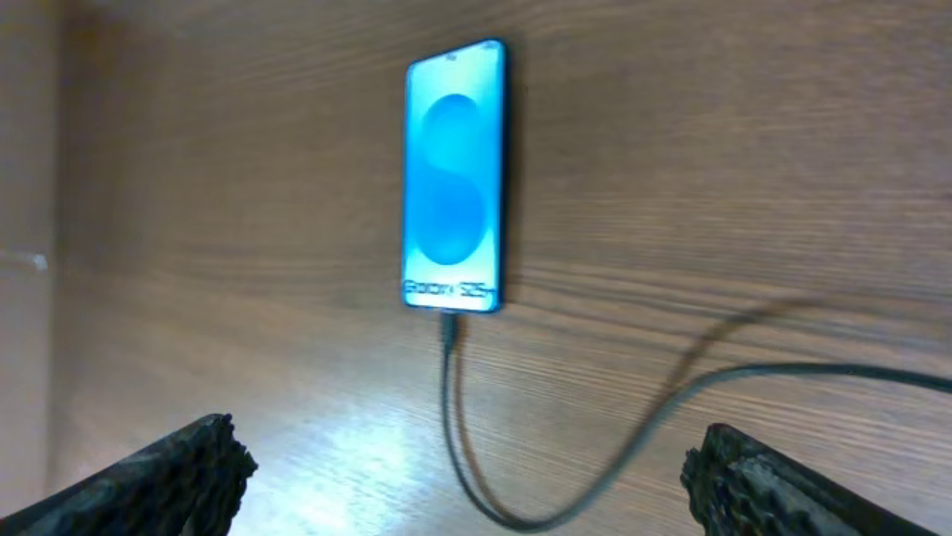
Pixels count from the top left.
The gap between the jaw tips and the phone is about 225 mm.
